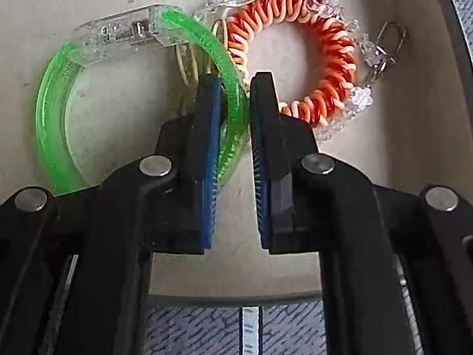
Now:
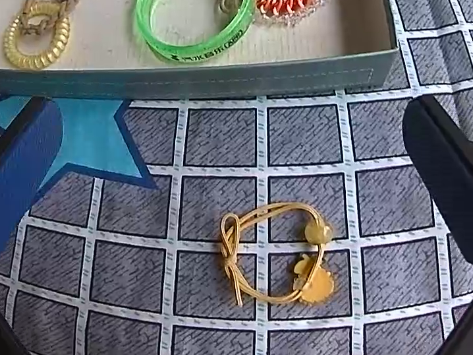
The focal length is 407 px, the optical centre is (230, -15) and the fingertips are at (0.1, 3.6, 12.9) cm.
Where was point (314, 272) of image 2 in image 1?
out of view
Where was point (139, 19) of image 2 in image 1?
[43, 126]
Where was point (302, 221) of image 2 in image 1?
out of view
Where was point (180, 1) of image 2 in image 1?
[112, 89]
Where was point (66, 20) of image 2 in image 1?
out of view
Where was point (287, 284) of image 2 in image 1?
out of view
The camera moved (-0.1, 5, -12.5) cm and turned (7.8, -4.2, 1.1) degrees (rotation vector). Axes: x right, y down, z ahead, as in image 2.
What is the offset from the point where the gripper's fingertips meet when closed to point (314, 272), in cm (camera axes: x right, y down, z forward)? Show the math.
Same point in image 1: out of view, so can't triangulate
Depth ~ 14.3 cm
Right of the camera ~ 3.7 cm
Down from the camera ~ 12.6 cm
From the fingertips = (right, down, depth) - fingertips = (3.7, 12.6, 14.3) - (0.1, 3.6, 12.9) = (3.6, 9.0, 1.4) cm
Between the fingers? no
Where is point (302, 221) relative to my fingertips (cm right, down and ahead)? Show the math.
Same point in image 1: out of view, so can't triangulate
Depth ~ 16.9 cm
Right of the camera ~ 3.4 cm
Down from the camera ~ 11.3 cm
From the fingertips = (right, down, depth) - fingertips = (3.4, 11.3, 16.9) - (0.1, 3.6, 12.9) = (3.3, 7.7, 4.0) cm
Between the fingers? no
